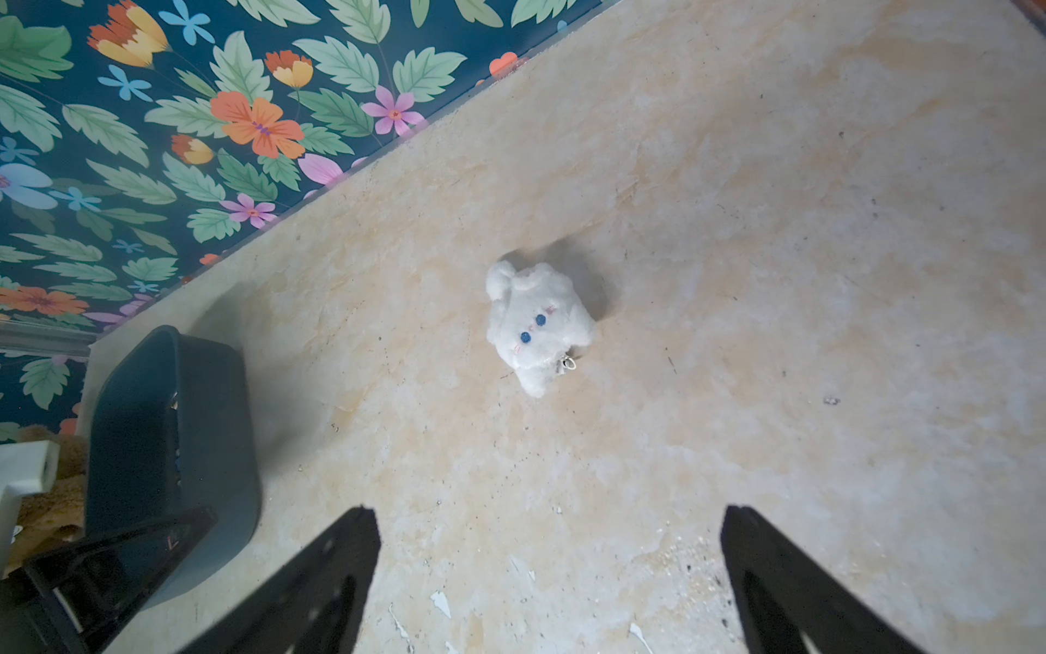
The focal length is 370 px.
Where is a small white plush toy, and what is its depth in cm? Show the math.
Position in the image: (539, 316)
Edge pixels: (495, 346), (573, 290)
Span in pixels = √((573 - 495)² + (346 - 290)²) = 96 px
Actual span ≈ 6.5 cm
Depth = focal length · actual span / span in pixels = 370 · 6.5 / 96 = 25.1 cm
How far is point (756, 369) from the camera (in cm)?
22.1
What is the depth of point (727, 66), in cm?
27.4
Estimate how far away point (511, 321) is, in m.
0.25
